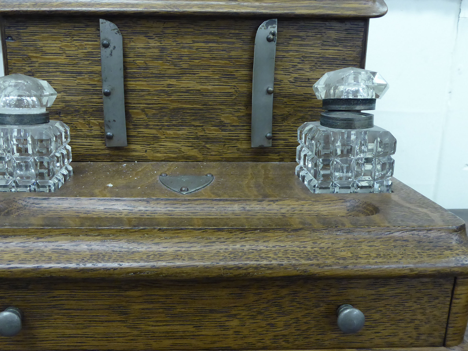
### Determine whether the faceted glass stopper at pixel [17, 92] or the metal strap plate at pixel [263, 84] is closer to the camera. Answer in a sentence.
That's the faceted glass stopper.

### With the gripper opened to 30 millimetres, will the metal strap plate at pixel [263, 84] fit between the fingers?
Yes

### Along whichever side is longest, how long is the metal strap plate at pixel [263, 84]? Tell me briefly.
Probably 93 millimetres.

